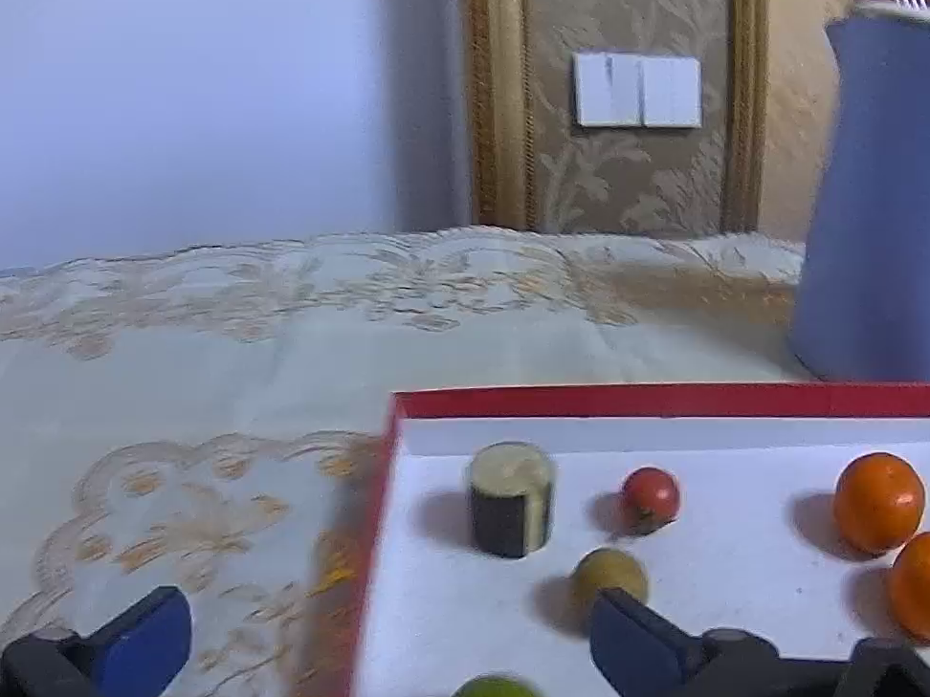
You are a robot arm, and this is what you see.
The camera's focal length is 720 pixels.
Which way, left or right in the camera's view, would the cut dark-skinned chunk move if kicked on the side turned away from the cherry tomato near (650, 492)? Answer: right
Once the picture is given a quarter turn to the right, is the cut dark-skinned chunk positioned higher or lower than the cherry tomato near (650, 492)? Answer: higher
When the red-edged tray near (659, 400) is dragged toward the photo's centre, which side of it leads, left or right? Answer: left
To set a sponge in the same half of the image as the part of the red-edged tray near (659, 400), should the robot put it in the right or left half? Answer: right
